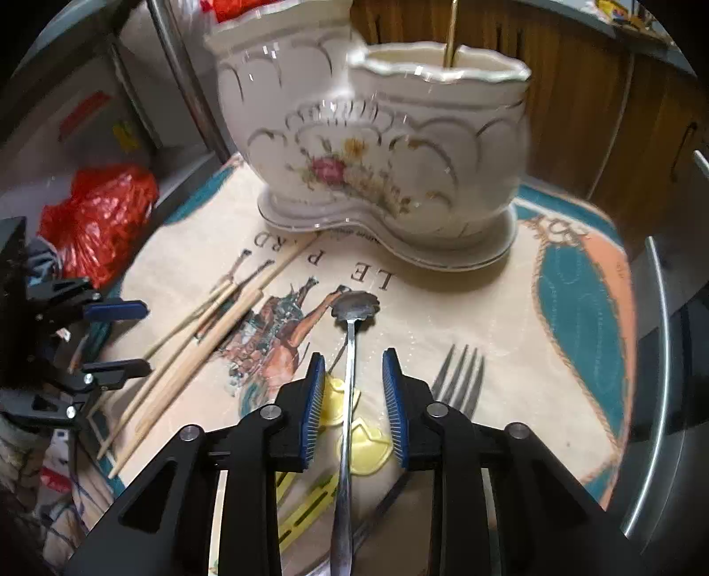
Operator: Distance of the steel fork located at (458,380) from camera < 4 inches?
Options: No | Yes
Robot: No
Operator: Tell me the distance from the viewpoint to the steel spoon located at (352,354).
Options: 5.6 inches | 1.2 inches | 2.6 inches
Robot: 5.6 inches
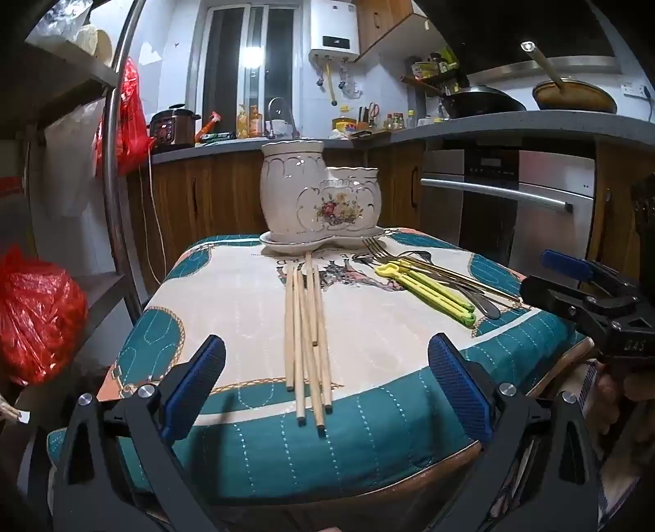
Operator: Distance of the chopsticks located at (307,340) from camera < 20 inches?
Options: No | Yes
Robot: Yes
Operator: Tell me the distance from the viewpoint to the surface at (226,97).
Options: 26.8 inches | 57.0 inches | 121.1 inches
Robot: 57.0 inches
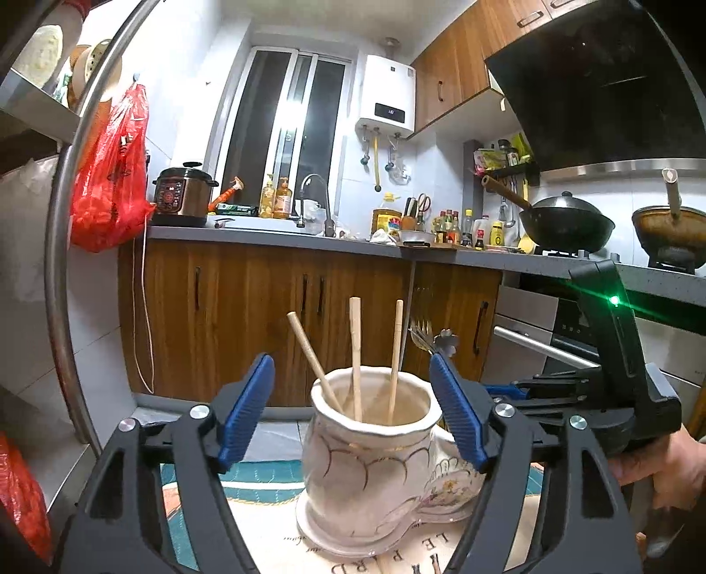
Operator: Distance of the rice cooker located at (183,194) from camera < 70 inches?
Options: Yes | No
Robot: Yes
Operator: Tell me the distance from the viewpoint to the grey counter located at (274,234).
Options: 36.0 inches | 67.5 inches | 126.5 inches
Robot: 36.0 inches
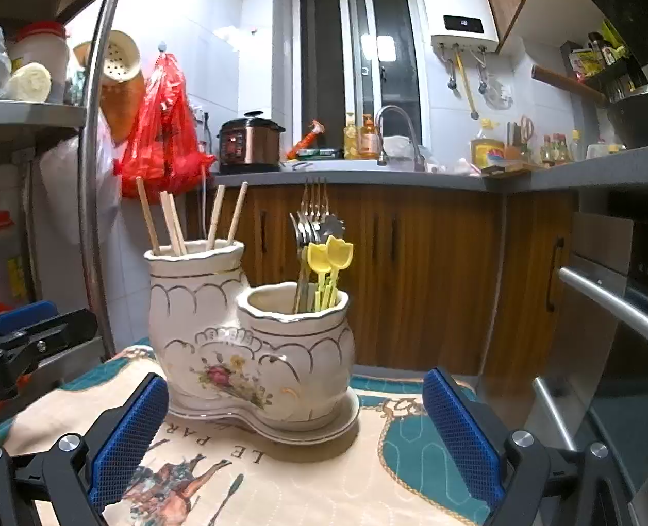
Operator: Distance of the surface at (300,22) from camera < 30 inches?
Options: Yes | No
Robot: No
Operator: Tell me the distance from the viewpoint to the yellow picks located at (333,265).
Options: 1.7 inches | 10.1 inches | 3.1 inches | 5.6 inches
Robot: 10.1 inches
